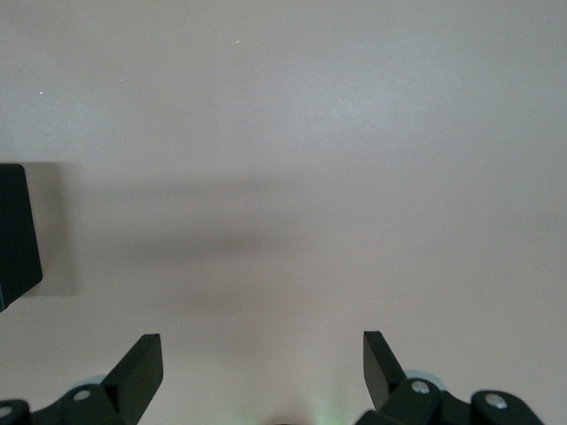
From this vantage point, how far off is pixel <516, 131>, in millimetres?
560mm
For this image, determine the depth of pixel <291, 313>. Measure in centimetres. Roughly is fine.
64cm
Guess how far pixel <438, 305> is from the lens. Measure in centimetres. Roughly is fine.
63cm
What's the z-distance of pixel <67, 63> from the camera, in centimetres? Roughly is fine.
55cm
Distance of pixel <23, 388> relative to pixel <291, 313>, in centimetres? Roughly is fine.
57cm
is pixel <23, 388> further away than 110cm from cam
nope
